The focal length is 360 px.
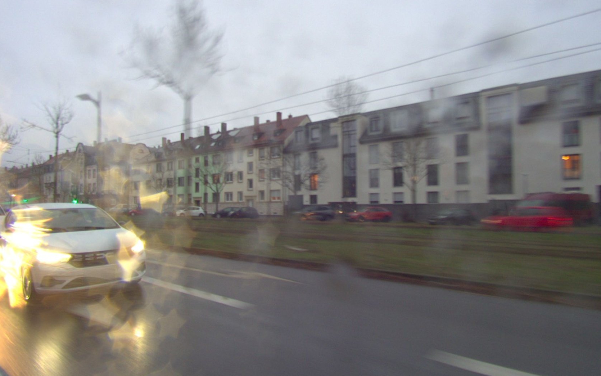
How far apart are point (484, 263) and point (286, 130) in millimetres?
47734

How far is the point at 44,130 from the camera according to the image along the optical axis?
20004mm

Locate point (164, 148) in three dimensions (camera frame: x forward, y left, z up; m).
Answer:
(75.83, 29.21, 8.19)

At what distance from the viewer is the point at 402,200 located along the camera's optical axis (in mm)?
41047

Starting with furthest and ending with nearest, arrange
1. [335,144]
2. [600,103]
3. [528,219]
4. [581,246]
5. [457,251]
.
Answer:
[335,144], [600,103], [528,219], [581,246], [457,251]

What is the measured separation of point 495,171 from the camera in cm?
3579

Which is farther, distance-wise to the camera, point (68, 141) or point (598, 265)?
point (68, 141)

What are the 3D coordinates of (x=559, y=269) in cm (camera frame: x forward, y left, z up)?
(672, -467, -143)

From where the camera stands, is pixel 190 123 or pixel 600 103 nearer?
pixel 190 123

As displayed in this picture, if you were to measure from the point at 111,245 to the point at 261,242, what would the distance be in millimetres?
5504

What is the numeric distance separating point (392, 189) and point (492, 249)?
3194cm

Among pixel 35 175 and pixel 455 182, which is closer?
pixel 455 182

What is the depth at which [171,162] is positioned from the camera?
67.7 metres

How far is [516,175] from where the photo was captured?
1360 inches

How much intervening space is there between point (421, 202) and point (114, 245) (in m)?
36.9

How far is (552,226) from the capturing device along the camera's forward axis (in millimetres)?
19612

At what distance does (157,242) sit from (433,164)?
33571 mm

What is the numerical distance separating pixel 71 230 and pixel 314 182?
1666 inches

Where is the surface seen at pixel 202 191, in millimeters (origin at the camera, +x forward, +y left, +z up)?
(61704, 17088, -572)

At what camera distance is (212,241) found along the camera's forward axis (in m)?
12.0

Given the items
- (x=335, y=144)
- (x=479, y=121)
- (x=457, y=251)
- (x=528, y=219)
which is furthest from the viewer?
(x=335, y=144)

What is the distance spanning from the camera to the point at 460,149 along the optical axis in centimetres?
3781

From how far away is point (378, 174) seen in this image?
42728mm
